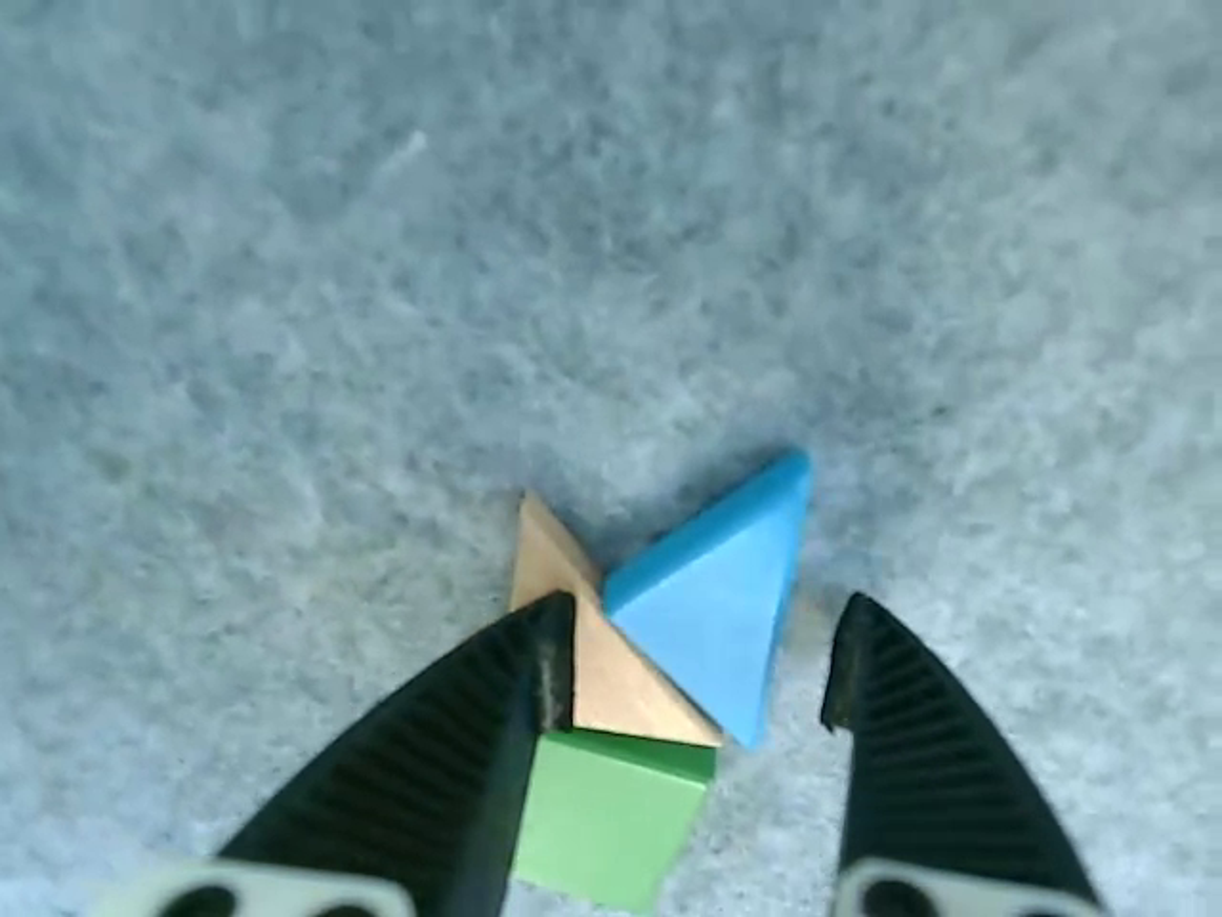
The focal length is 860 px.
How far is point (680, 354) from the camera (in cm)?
10.8
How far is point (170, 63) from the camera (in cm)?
9.9
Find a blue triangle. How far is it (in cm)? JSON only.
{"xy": [716, 583], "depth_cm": 11.2}
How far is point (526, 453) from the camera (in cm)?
11.7
